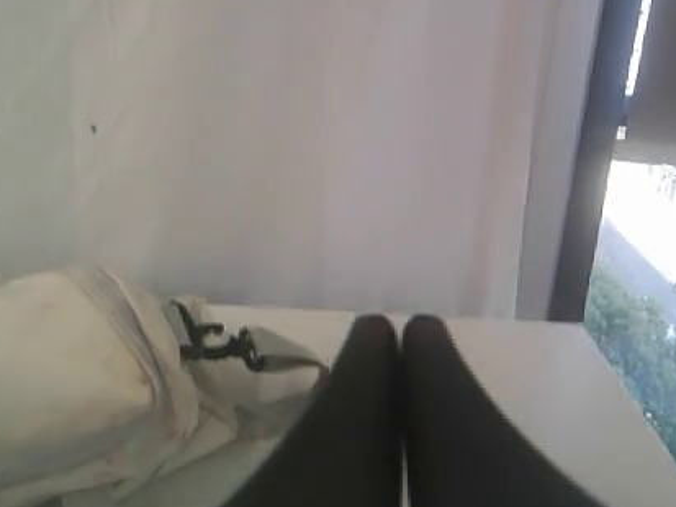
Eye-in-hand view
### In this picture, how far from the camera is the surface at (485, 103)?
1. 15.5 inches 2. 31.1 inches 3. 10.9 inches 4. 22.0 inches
2.

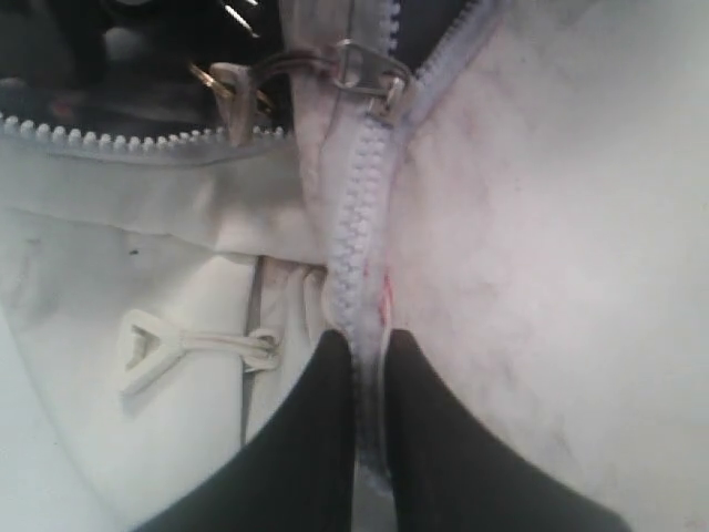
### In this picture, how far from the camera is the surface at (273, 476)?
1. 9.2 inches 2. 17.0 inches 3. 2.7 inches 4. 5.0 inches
3.

